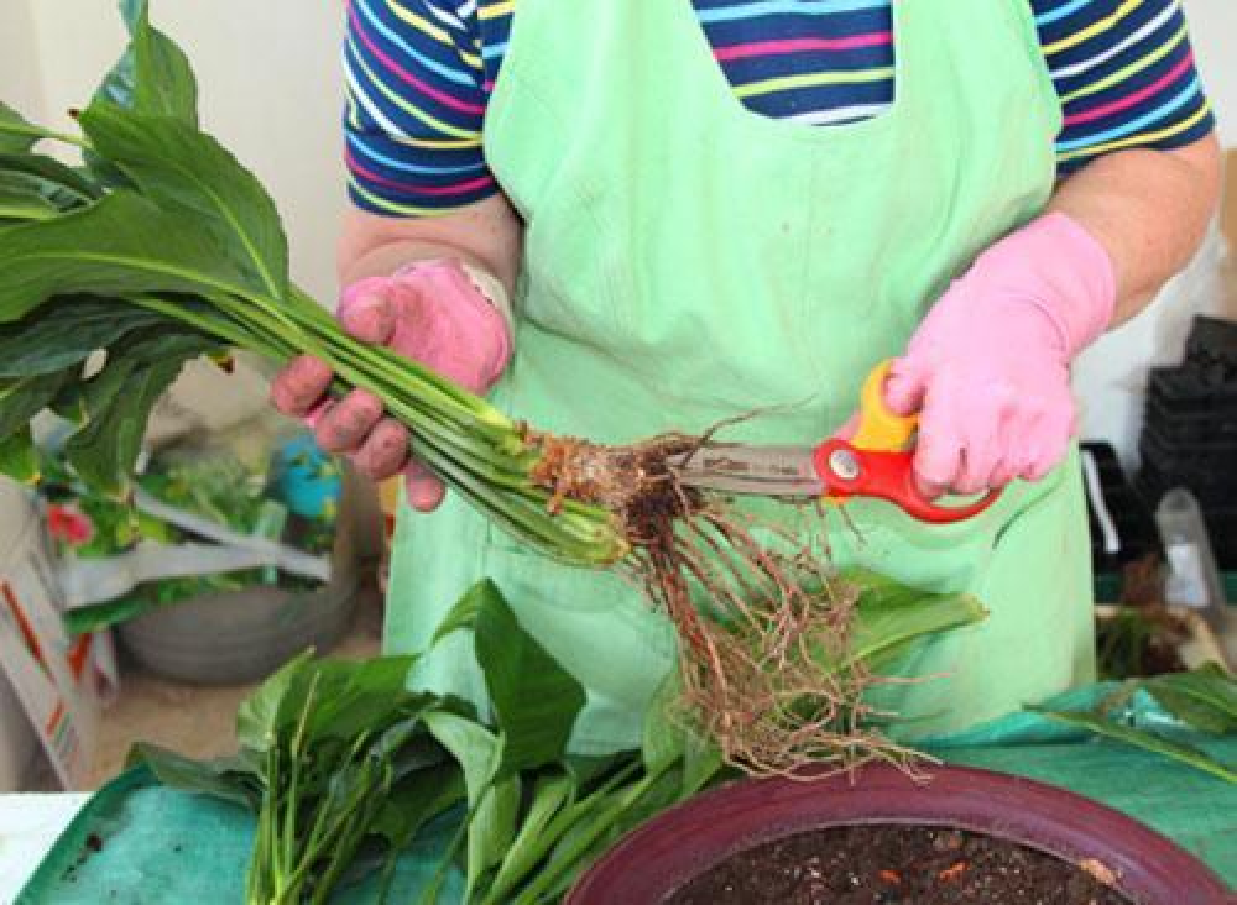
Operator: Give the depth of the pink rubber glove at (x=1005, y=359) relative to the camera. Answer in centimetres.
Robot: Around 136.2 cm.
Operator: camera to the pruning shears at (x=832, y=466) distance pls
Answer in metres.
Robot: About 1.294 m from the camera.
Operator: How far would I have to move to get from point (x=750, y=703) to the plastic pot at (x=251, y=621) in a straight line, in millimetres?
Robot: About 1484 mm.
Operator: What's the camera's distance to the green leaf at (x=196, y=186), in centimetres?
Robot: 122.7 cm.
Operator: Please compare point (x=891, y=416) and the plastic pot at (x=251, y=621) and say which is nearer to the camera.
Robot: Should be point (x=891, y=416).
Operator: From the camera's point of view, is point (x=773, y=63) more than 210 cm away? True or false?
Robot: False.
